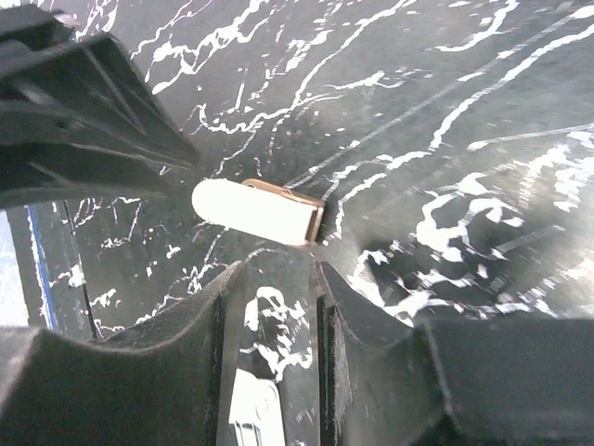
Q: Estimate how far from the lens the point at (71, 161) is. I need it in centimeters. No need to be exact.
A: 19 cm
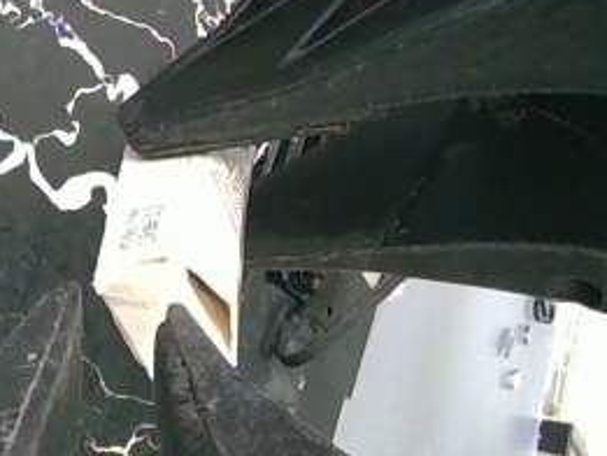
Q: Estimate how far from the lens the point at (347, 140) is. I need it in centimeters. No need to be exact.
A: 20 cm
